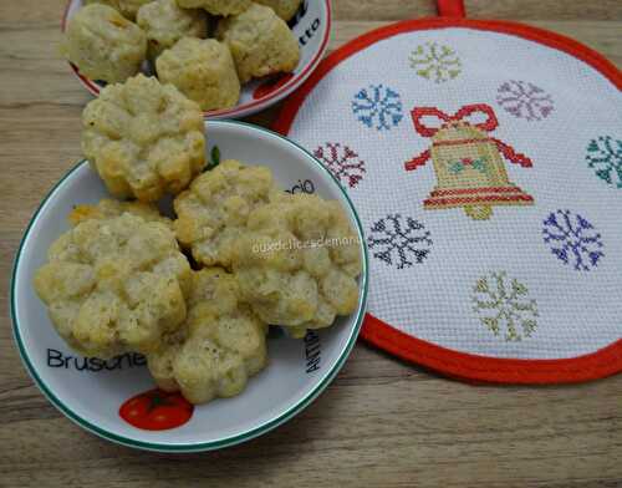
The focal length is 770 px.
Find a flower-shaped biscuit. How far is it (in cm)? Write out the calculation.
Position in the image: (115, 284)
Opposite edges: (41, 299), (189, 269)
Apparent span = √((189 - 41)² + (299 - 269)²) = 151 px
Physical span ≈ 5.8 cm
Distance = focal length × physical span / apparent span = 770 × 5.8 / 151 = 29.6 cm
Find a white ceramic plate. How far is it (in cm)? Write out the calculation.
Position in the image: (128, 372)
Opposite edges: (26, 365), (365, 268)
Apparent span = √((365 - 26)² + (365 - 268)²) = 353 px
Physical span ≈ 14.1 cm
Distance = focal length × physical span / apparent span = 770 × 14.1 / 353 = 30.8 cm
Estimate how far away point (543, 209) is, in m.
0.388
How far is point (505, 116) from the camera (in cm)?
41.8
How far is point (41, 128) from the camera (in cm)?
40.7
